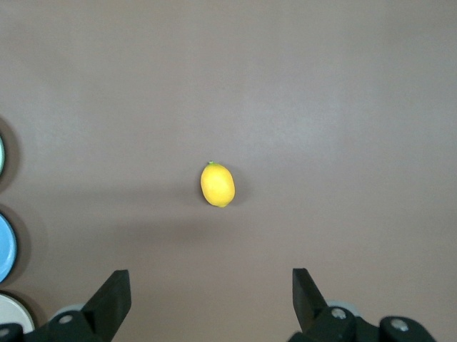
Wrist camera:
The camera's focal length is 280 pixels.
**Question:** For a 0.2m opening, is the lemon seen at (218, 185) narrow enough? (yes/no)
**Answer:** Yes

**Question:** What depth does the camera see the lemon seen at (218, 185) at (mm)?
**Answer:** 524mm

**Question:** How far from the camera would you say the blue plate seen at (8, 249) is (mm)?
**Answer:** 590mm

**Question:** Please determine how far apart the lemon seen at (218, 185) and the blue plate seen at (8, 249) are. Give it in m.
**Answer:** 0.480m

